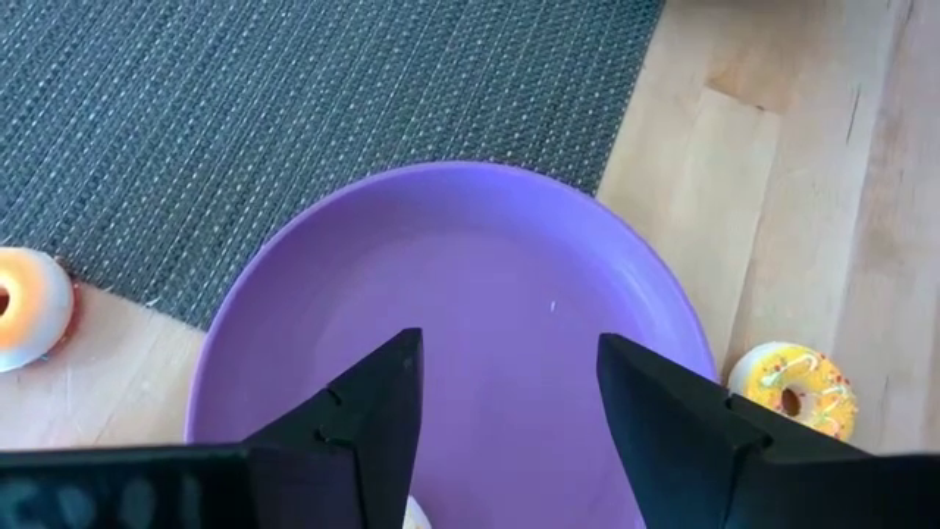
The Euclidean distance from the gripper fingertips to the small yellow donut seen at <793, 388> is 16.3 centimetres.
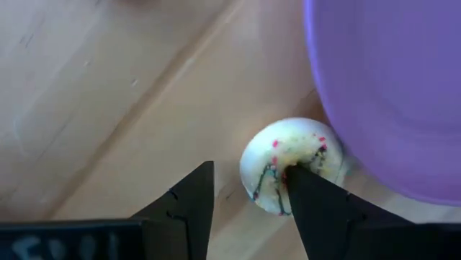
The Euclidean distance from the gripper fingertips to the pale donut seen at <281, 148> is 1.7 centimetres.
